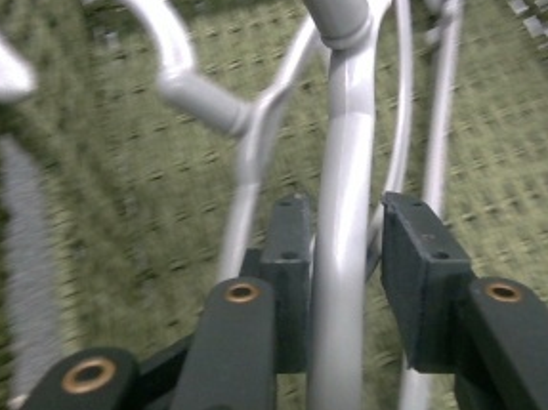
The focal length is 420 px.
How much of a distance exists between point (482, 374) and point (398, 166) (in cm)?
16.0

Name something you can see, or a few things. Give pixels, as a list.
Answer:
- pale grey hanger bar [338, 285]

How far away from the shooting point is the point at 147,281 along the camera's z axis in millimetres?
206

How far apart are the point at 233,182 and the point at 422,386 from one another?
132 millimetres

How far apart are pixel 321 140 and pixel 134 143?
0.344 ft

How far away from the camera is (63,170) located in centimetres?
15.9

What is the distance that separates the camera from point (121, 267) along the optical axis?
19.2 cm

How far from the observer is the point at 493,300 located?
6.7cm

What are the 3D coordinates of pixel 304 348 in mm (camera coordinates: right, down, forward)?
(6, 28, 82)

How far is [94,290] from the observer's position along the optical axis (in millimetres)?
153

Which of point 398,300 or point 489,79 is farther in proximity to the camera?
point 489,79

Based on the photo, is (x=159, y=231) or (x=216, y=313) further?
(x=159, y=231)

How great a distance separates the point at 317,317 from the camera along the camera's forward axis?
8.5 centimetres

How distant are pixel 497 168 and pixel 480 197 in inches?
0.83

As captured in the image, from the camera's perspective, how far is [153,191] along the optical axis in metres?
0.226

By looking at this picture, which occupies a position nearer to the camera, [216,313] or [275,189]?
[216,313]

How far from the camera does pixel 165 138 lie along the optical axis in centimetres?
23.9

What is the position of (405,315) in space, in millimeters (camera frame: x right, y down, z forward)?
(28, 24, 87)
